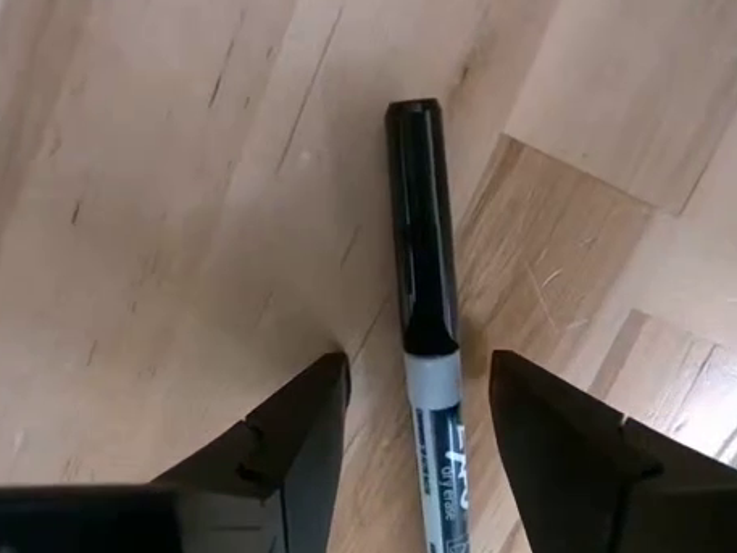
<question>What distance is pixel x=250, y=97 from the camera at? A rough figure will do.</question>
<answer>4 inches.</answer>
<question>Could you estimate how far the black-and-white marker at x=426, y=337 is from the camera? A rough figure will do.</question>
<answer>4 inches.</answer>
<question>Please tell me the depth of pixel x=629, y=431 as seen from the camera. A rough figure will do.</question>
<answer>3 inches.</answer>
